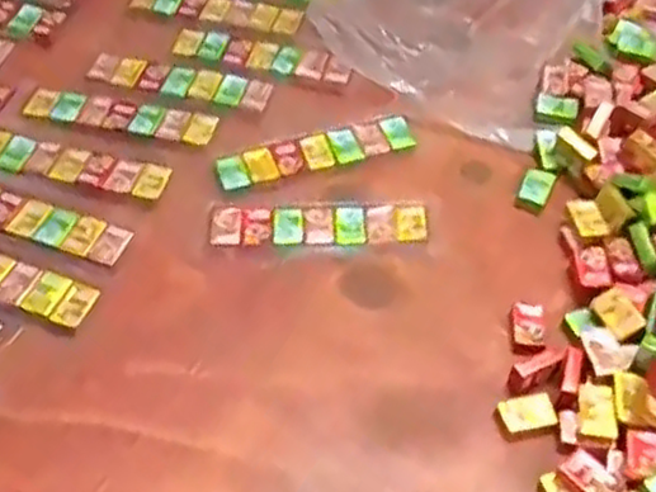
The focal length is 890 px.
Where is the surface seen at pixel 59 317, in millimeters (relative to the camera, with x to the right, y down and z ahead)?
(-138, 37, 453)

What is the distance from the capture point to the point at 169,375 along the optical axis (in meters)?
0.441

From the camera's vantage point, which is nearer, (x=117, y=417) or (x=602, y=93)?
(x=117, y=417)

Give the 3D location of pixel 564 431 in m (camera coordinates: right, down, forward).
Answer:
(0.111, 0.087, 0.416)

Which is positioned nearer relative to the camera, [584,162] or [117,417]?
[117,417]

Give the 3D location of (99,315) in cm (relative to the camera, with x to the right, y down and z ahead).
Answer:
(-11.8, 3.6, 45.7)

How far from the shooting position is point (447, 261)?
1.603ft

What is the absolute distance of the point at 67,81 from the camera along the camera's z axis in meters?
0.566

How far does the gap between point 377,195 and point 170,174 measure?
0.396 ft

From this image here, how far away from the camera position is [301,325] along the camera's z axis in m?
0.463

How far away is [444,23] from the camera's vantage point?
0.606m

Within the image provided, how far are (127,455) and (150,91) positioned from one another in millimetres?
247

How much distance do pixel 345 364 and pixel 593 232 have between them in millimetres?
155

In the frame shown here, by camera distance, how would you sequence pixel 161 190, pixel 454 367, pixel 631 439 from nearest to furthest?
pixel 631 439 < pixel 454 367 < pixel 161 190

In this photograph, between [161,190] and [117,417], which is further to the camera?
[161,190]

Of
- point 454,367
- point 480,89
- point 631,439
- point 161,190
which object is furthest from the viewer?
point 480,89

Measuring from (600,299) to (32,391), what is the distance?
28.6cm

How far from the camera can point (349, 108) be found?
1.873 ft

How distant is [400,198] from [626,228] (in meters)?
0.125

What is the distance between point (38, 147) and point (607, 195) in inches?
12.91

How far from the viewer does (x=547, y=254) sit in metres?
0.492

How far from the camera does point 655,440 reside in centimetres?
40.3

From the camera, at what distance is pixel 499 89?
56.7 centimetres
